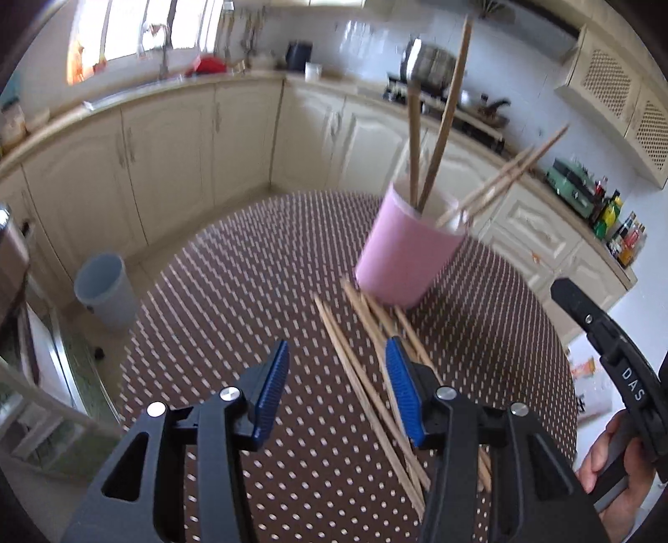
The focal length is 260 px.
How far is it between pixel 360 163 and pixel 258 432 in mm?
1260

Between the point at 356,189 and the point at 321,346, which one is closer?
the point at 321,346

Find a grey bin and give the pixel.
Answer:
[107,288]

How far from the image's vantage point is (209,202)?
121.0 cm

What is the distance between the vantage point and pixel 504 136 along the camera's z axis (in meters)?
1.071

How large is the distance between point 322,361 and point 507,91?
1.639 metres

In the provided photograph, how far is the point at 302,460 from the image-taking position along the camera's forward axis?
0.151 metres

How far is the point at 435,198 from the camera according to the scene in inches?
9.76

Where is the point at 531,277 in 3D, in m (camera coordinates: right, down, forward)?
(0.914, -0.010, 0.940)

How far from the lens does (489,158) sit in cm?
80.0

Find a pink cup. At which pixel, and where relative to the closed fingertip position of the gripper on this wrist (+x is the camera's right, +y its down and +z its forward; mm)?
(403, 255), offset (63, -57, 99)

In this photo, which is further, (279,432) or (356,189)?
(356,189)

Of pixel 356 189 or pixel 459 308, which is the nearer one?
pixel 459 308

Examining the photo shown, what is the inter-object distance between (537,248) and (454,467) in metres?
1.193

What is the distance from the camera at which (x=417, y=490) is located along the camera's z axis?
145 millimetres

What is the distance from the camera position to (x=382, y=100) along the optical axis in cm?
91.8

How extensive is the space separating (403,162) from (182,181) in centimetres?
101.2

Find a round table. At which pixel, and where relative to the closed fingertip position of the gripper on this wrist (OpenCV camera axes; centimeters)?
(251,293), offset (-8.0, -2.3, 10.5)

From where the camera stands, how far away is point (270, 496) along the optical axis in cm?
12.6

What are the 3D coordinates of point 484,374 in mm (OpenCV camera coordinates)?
(162, 103, 232)
